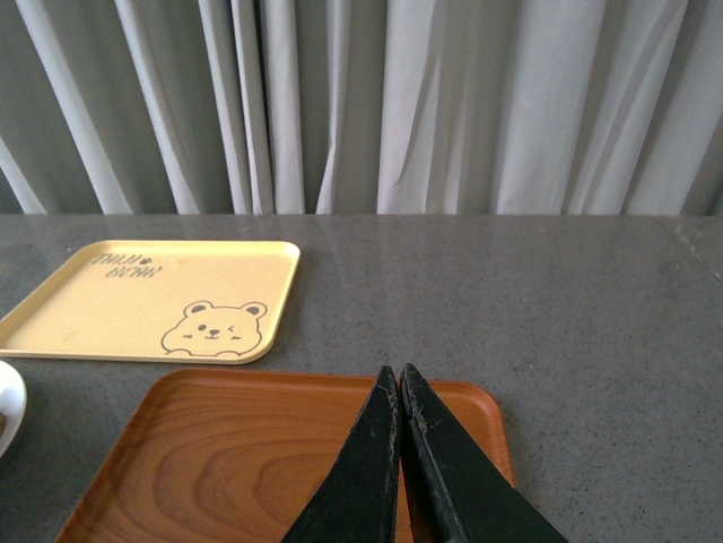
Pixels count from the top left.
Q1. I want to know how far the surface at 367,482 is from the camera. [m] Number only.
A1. 0.065

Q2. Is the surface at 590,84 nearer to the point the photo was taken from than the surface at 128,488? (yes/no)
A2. no

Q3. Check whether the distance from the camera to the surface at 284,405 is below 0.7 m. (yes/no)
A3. yes

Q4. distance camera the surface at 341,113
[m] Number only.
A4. 0.623

